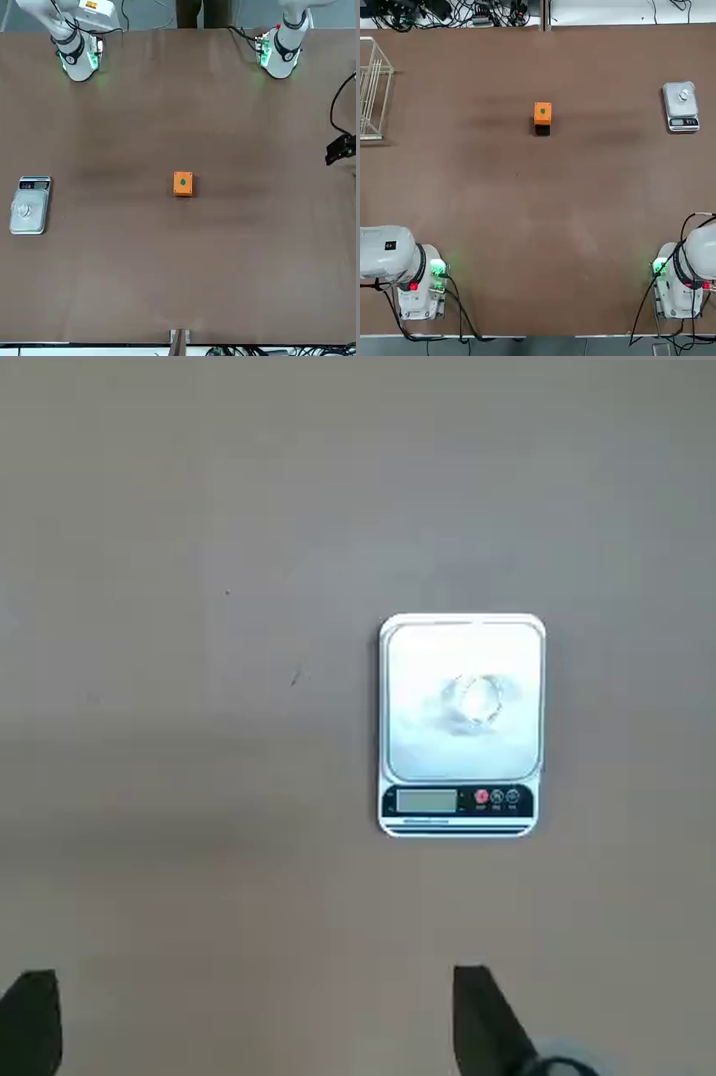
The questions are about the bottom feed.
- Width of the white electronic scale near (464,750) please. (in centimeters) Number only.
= 14.6
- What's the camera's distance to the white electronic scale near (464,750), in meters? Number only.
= 0.594
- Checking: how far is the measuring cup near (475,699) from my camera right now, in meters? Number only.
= 0.587
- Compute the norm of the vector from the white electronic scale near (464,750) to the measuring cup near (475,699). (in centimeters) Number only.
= 4.7
